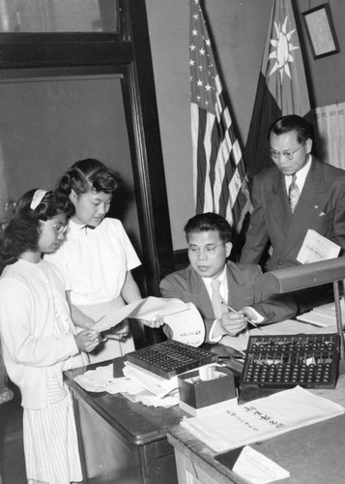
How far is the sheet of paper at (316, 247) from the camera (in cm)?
261.1
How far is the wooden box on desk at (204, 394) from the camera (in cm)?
171.8
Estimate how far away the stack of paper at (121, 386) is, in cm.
199.2
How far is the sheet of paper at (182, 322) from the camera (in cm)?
234.2
